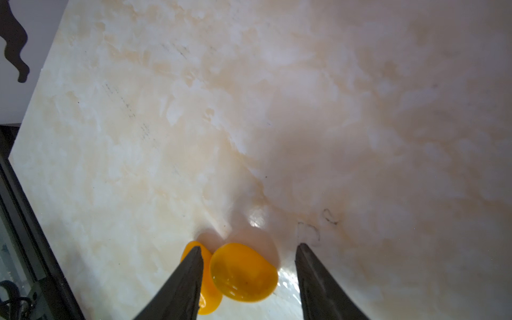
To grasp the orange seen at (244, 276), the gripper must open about 3.5 centimeters.
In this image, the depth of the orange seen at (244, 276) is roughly 9.3 centimeters.
